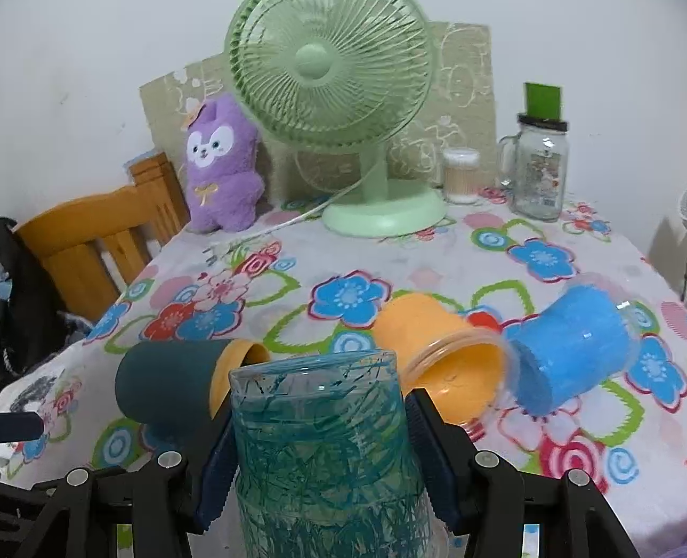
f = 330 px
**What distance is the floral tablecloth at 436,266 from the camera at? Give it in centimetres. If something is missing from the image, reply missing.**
32.8 cm

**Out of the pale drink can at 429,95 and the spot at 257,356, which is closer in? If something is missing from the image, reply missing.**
missing

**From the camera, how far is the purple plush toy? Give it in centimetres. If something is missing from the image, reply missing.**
43.9 cm

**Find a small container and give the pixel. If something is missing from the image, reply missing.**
461,174

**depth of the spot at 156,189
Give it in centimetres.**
51.1 cm

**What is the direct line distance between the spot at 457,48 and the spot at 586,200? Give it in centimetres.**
32.9 cm

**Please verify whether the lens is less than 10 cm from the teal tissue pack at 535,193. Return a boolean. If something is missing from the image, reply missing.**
missing

